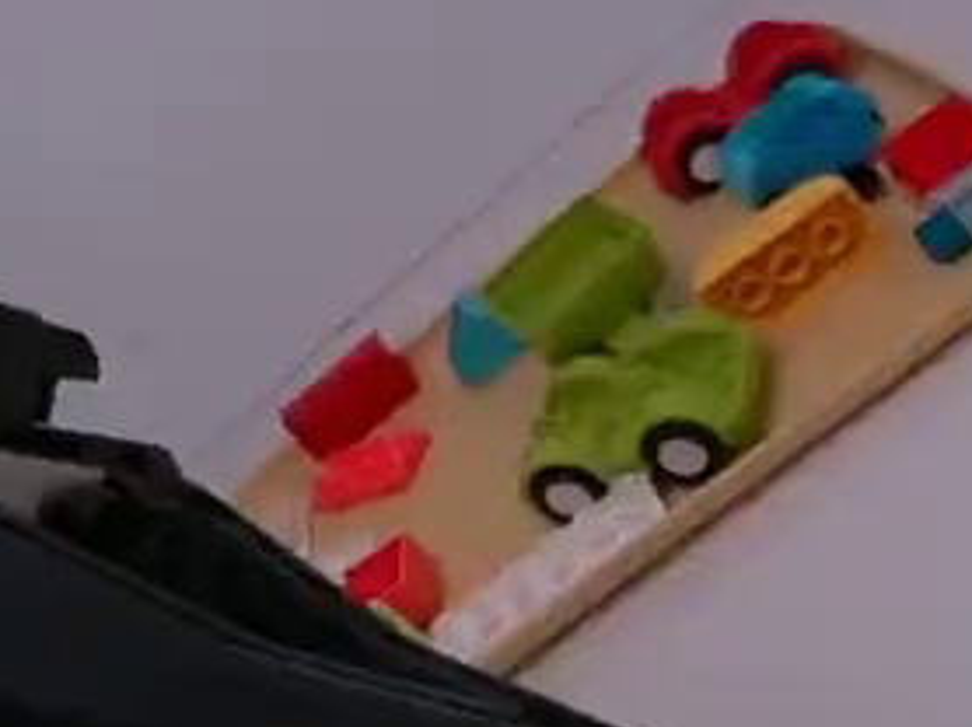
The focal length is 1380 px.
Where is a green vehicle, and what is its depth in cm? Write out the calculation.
Position in the image: (669, 403)
Endpoints: (536, 438), (765, 373)
Apparent span = √((765 - 536)² + (438 - 373)²) = 238 px
Actual span ≈ 8.6 cm
Depth = focal length · actual span / apparent span = 1380 · 8.6 / 238 = 49.9 cm
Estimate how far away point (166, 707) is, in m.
0.105
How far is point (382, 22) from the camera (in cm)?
74.5
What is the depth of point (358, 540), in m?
0.603
